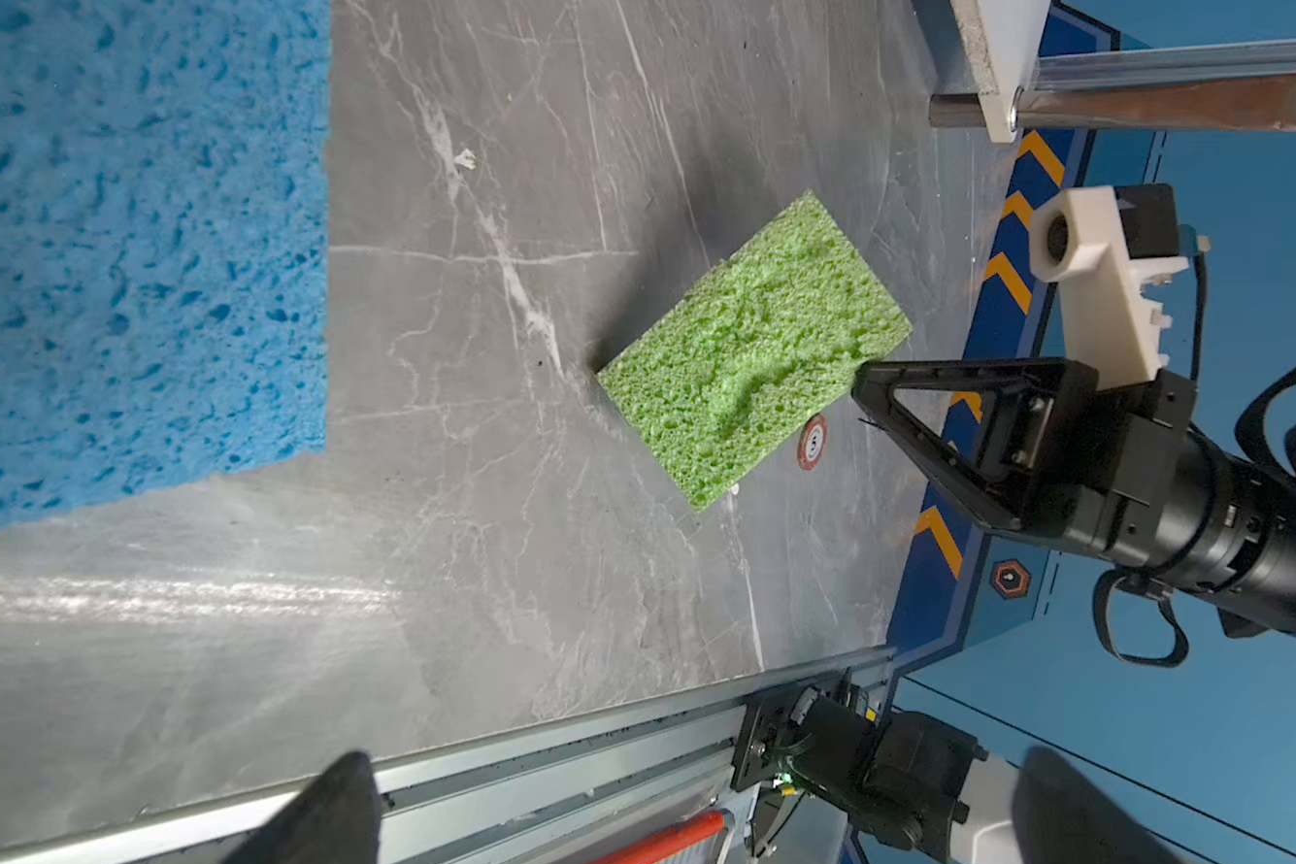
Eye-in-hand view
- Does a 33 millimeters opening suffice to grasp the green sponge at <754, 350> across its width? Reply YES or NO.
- NO
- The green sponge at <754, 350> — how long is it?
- 118 millimeters
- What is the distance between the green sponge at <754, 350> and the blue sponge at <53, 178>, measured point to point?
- 211 millimeters
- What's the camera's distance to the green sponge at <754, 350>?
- 275 millimeters
